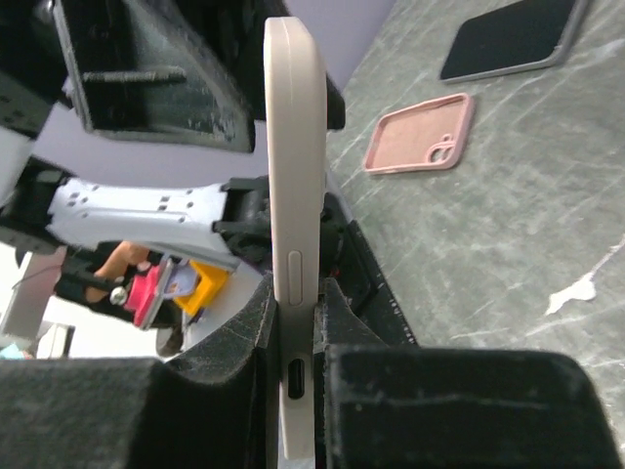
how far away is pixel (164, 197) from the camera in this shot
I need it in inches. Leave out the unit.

18.1

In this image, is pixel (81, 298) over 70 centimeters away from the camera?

Yes.

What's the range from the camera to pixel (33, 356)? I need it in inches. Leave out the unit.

108.8

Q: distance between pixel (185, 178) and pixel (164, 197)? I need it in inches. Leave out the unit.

11.5

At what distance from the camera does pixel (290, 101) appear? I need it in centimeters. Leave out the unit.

8.8

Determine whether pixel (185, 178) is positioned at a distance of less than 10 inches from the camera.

No.

